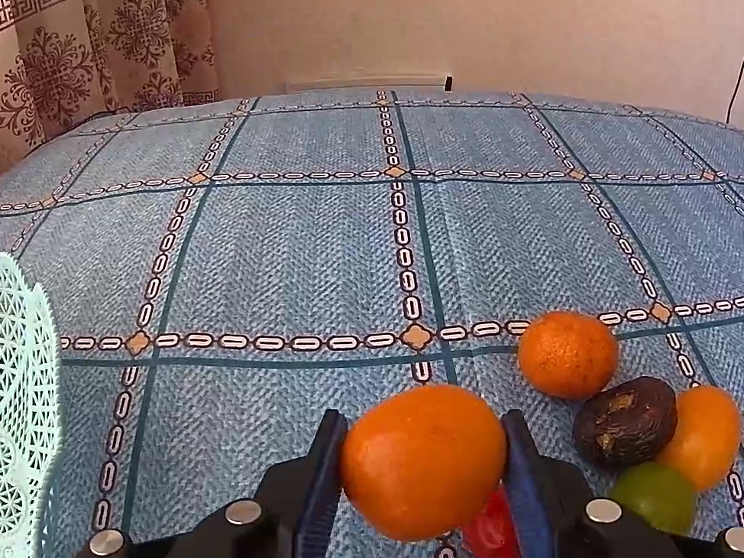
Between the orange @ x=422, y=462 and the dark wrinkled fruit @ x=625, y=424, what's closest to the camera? The orange
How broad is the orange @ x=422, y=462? ~3.9 cm
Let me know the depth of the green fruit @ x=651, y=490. ~13.1 cm
